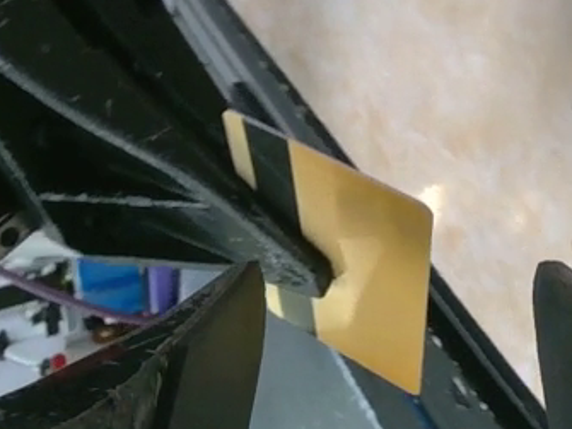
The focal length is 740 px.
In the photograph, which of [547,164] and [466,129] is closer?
[547,164]

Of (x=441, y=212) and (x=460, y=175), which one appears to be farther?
(x=441, y=212)

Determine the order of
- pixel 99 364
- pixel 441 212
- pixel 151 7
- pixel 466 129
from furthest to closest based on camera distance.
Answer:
pixel 441 212 → pixel 466 129 → pixel 151 7 → pixel 99 364

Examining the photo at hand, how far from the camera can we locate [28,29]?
6.81 inches

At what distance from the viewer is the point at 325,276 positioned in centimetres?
18.7

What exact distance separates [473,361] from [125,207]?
9.81 inches

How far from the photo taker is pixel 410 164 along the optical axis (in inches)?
16.34

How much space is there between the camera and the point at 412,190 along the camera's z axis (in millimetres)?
418

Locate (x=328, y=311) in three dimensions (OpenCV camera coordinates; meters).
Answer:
(0.012, 0.026, 0.199)

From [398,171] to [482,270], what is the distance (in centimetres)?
8.9

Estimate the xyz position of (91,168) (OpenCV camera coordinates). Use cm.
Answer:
(-5.1, -1.3, 21.0)

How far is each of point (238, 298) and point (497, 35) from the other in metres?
0.232

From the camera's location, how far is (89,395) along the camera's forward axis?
0.087 meters

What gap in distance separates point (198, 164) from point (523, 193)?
0.619 ft

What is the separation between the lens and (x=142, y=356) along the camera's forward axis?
99 mm

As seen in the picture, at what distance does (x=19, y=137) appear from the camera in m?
0.198

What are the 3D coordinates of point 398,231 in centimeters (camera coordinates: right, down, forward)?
(2.4, 0.4, 15.7)

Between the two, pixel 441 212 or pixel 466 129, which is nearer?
pixel 466 129

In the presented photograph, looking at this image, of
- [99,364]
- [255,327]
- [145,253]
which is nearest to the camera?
[99,364]

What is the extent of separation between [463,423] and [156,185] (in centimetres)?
28.0

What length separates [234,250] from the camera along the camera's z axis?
0.200m

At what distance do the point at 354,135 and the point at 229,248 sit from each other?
28.7 cm

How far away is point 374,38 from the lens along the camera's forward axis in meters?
0.422
